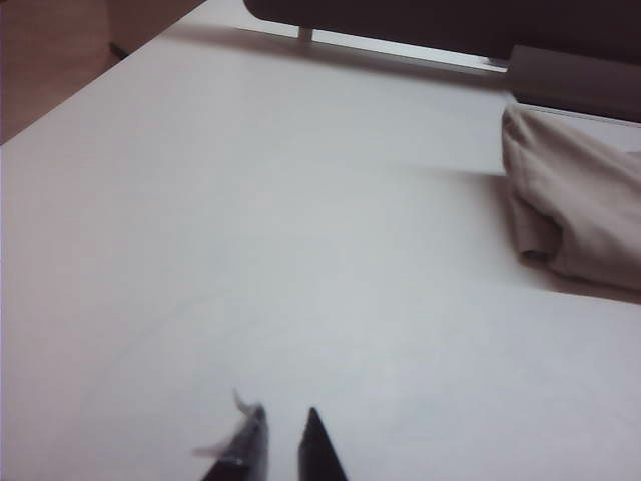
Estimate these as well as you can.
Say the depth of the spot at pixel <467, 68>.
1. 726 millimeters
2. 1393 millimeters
1

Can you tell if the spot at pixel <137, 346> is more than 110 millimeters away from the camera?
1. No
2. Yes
2

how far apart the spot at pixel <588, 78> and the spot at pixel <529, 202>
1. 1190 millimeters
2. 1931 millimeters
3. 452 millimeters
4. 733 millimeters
3

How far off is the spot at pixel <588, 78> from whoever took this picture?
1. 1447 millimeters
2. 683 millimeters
2

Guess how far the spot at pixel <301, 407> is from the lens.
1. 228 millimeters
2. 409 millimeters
1

